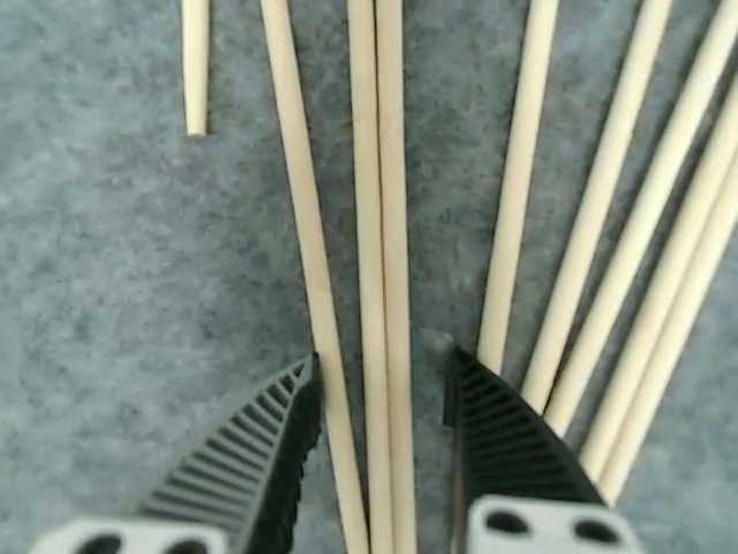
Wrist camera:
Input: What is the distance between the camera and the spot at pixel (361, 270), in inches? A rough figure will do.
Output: 5 inches.
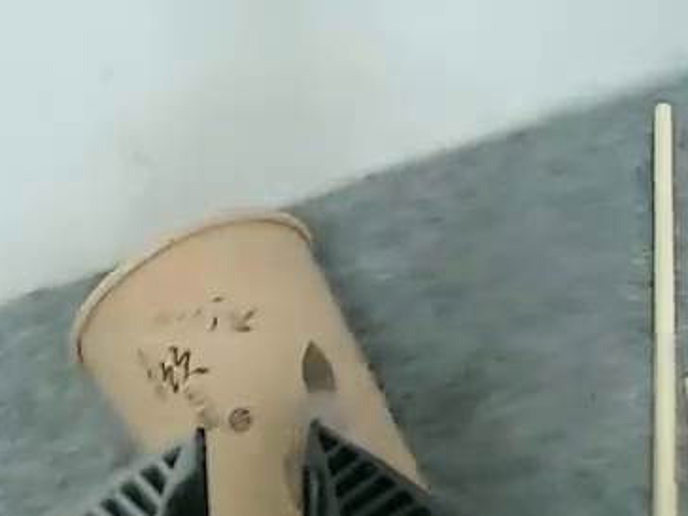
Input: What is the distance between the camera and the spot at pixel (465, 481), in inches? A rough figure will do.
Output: 8 inches.
